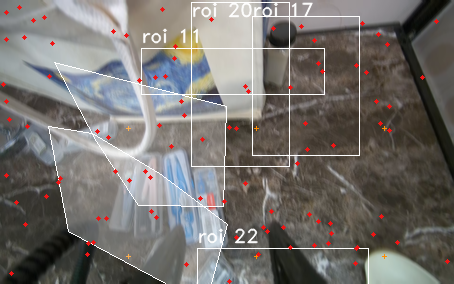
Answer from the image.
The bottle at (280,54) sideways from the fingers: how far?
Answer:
Right: 3.6 inches
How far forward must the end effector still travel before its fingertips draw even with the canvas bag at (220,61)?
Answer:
5.4 inches
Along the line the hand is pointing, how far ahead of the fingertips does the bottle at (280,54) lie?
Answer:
9.7 inches
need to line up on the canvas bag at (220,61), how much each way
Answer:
Left: 0.3 inches, up: 3.3 inches
